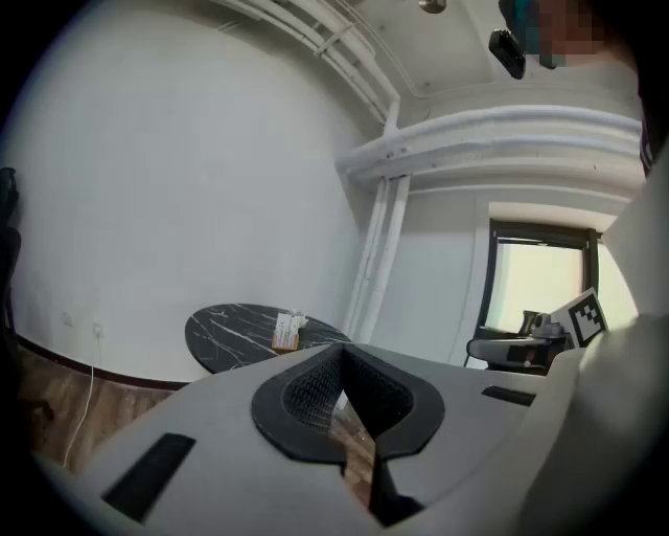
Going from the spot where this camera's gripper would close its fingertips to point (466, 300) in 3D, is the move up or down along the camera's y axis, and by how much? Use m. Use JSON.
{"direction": "down", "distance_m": 0.163}

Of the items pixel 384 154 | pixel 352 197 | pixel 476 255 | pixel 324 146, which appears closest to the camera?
pixel 476 255

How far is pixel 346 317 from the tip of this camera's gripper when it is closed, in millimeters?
1141

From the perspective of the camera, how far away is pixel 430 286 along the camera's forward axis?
1.009 m

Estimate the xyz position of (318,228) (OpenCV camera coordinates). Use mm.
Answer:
(-151, -308, 1250)

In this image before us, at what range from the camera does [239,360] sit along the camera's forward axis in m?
0.406

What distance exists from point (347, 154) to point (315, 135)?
0.310 metres

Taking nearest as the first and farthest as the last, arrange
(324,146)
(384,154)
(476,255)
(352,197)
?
(476,255) → (384,154) → (324,146) → (352,197)

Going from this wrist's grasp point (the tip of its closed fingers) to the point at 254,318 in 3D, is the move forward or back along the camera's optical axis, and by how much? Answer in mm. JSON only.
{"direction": "forward", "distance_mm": 645}

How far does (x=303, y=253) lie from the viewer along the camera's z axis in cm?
119.7

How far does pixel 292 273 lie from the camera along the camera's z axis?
45.48 inches

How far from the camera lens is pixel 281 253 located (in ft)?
3.552

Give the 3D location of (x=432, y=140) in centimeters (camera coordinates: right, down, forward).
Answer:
(58.8, -77.9, 73.4)

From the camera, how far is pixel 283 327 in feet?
1.935

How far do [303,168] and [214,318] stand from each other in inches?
44.58

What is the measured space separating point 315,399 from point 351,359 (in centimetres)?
3.3

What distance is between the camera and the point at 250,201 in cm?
87.9

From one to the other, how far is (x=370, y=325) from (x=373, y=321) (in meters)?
0.031

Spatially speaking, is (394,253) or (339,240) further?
(339,240)

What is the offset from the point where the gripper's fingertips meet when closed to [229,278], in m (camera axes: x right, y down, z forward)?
(-0.673, 0.022, 0.757)

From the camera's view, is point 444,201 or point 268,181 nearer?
point 268,181

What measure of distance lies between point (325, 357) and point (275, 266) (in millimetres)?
1062

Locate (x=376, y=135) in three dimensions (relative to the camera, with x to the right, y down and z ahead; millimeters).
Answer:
(475, -1566, 1536)

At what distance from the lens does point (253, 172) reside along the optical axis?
2.789 feet

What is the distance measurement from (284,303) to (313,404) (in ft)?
3.784

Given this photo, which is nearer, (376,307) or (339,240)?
(376,307)

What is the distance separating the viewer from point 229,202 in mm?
799
